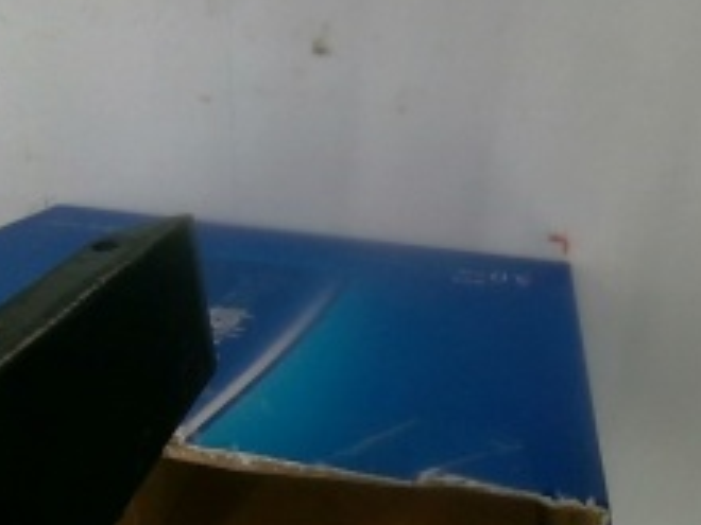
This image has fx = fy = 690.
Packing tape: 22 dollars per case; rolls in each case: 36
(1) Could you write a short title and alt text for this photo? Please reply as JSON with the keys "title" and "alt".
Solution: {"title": "Blue Box Up Close", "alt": "A blurry close-up of a blue printed cardboard box with a rough, worn edge against a pale, marked surface, with a dark angular part at the left."}
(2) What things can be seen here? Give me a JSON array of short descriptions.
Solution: ["blue printed cardboard box", "dark angular gripper part", "pale surface with small marks", "small red mark"]
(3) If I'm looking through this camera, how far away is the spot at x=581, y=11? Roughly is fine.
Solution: ~27 cm
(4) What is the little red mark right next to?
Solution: A corner of the blue box
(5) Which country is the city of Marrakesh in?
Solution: Marrakesh is in Morocco.
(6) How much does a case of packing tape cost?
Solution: A case of packing tape costs 22 dollars.
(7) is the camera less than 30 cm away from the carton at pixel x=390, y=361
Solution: yes
